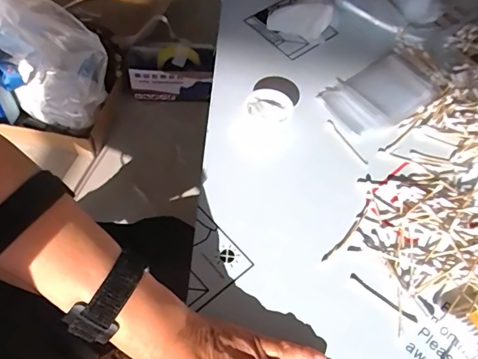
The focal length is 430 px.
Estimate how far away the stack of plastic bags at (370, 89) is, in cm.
52.5
